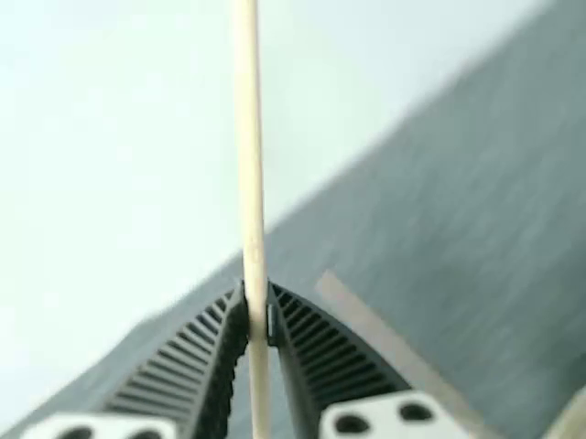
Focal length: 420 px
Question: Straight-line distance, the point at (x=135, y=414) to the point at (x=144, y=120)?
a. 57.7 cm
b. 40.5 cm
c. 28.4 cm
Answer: b

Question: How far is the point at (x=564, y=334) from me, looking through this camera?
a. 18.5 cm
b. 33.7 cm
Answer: b

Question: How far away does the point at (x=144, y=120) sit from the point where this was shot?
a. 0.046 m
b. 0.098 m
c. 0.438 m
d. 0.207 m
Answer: c

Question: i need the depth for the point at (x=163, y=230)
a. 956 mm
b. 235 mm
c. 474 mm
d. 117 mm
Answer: c

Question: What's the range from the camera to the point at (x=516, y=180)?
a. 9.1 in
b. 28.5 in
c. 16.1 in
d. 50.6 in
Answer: c

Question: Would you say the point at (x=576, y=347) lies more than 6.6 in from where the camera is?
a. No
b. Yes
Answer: b

